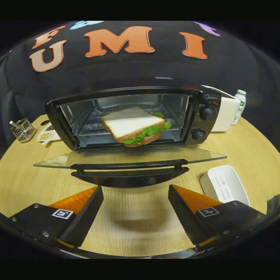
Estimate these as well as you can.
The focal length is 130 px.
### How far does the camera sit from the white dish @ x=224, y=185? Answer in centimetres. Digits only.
23.3

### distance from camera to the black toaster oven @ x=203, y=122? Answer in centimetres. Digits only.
25.9

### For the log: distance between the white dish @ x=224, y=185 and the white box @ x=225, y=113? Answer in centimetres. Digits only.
24.4

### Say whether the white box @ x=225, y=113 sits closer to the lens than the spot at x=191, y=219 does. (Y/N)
N

